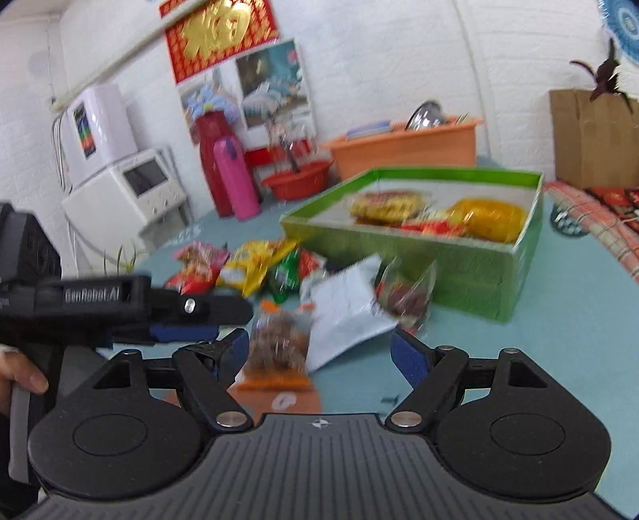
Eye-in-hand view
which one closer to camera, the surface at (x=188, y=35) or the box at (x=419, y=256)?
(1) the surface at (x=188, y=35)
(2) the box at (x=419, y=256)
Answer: 2
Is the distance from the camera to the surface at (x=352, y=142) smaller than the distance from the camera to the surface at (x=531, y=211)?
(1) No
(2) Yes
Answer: 1
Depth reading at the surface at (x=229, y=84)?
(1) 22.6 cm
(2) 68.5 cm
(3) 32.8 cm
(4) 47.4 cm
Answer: 2
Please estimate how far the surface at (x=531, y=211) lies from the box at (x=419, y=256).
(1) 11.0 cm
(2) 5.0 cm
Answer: 1
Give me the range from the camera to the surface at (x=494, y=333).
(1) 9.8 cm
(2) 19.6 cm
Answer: 2
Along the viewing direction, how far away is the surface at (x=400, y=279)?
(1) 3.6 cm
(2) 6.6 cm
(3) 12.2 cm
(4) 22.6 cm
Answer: 4
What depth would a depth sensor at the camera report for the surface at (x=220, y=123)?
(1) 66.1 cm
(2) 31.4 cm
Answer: 1
